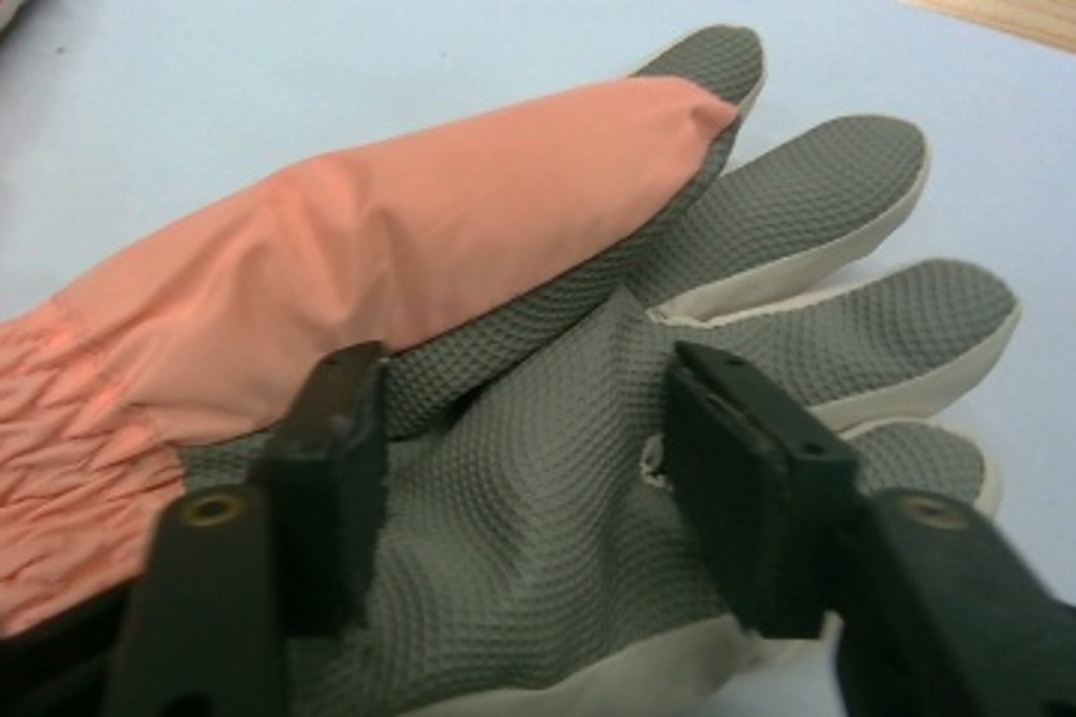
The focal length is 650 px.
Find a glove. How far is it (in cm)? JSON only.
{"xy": [545, 604], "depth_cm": 8.3}
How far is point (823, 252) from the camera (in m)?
0.110
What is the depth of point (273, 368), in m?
0.099
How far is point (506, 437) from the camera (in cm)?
9.5
